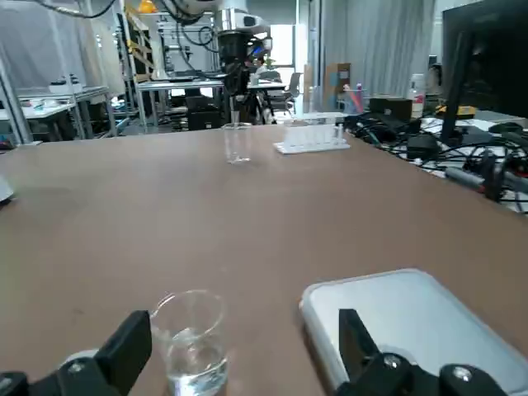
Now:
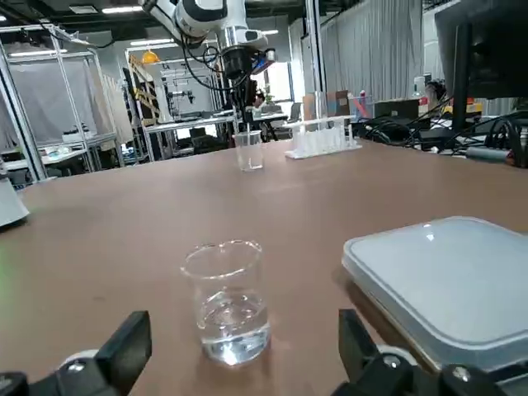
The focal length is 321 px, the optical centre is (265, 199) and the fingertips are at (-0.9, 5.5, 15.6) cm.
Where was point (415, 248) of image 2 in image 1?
[366, 304]
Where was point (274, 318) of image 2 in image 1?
[232, 355]
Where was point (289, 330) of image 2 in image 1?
[243, 370]
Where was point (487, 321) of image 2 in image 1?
out of view
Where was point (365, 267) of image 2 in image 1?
[317, 322]
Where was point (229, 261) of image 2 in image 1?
[196, 310]
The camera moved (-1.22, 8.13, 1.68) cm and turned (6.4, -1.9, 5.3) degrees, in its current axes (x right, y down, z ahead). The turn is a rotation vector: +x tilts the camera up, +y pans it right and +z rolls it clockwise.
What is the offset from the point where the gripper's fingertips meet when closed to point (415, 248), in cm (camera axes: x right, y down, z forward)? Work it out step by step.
Same point in image 1: (366, 304)
Lens distortion: small
Corrected for the turn = (366, 304) rotated by (-6.4, 1.9, -5.3) degrees = (394, 336)
Parallax in y = 336 - 248 = 88 px
Pixels from centre = 336 - 199 = 137 px
Depth = (focal length * move down - pixels from centre * move ahead) / parallax = (321 * 8.13 - 137 * 1.68) / 88 = (2609.73 - 230.16) / 88 = 2379.57 / 88 = 27.0 cm
Right of the camera: about 12.8 cm
Down from the camera: about 4.2 cm
From the fingertips = (right, down, depth) - fingertips = (12.8, 4.2, 27.0) - (-0.9, 5.5, 15.6) = (13.7, -1.3, 11.4) cm
If I closed now, would that point be between the fingertips? no
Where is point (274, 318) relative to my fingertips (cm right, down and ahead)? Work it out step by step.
Same point in image 1: (232, 355)
Lens distortion: small
Corrected for the turn = (232, 355) rotated by (-6.4, 1.9, -5.3) degrees = (258, 404)
Parallax in y = 404 - 318 = 86 px
Pixels from centre = 404 - 199 = 205 px
Depth = (focal length * move down - pixels from centre * move ahead) / parallax = (321 * 8.13 - 205 * 1.68) / 86 = (2609.73 - 344.4) / 86 = 2265.33 / 86 = 26.3 cm
Right of the camera = (x - centre x) * depth / focal length = (274 - 265) * 26.3 / 321 = 0.7 cm
Down from the camera = (y - centre y) * depth / focal length = (318 - 199) * 26.3 / 321 = 9.7 cm
From the fingertips = (right, down, depth) - fingertips = (0.7, 9.7, 26.3) - (-0.9, 5.5, 15.6) = (1.6, 4.2, 10.7) cm
If I closed now, would that point be between the fingertips? no
